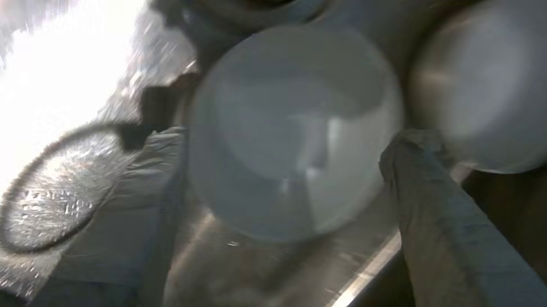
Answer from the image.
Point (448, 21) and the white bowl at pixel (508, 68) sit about 6.2 cm from each other.
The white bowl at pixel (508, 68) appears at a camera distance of 28.1 cm.
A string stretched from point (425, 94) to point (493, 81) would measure 5.7 cm.
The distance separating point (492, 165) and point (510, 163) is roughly 1.2 cm.
